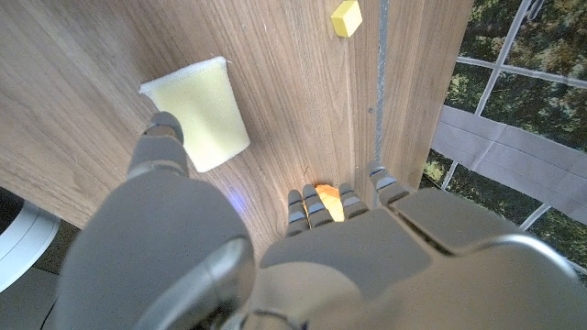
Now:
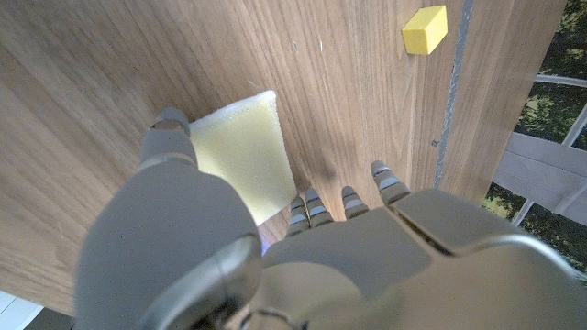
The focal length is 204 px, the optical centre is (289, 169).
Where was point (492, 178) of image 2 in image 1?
[430, 144]
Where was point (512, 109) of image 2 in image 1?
[439, 85]
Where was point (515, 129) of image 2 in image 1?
[445, 102]
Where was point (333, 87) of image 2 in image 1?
[278, 60]
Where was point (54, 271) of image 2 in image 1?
[72, 192]
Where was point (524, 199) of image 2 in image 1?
[451, 161]
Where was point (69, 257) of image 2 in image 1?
[82, 181]
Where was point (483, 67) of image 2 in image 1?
[406, 48]
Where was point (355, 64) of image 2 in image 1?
[294, 43]
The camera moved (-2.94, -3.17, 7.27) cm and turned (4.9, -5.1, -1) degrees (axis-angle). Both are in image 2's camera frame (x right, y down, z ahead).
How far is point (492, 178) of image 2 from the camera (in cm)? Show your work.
In image 1: (430, 144)
Lens distortion: small
With the camera's turn undone = (430, 144) rotated by (-4.9, 5.1, 1) degrees = (458, 163)
Shift in x = 458 − 492 = -34 px
Pixels from centre = 458 − 289 = 169 px
Depth = (focal length × move right − pixels from centre × move ahead) ÷ shift = (204 × (-2.94) − 169 × 7.27) ÷ (-34) = (-599.76 − 1228.63) ÷ (-34) = -1828.39 ÷ (-34) = 53.8 cm
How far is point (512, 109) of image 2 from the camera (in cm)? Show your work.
In image 1: (439, 85)
Lens distortion: small, but non-square pixels can throw off triangulation
Depth ≈ 40.6 cm
